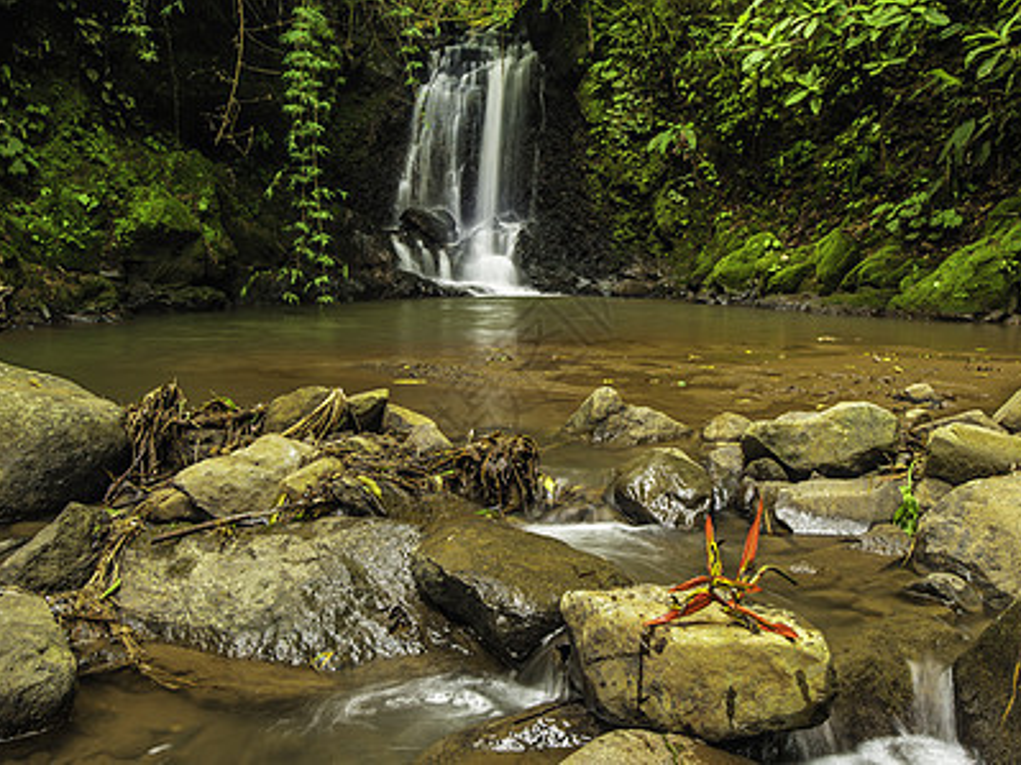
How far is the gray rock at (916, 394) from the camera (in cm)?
483.6
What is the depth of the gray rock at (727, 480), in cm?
338.9
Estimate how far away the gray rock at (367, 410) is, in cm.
372.1
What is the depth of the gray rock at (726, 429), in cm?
404.9
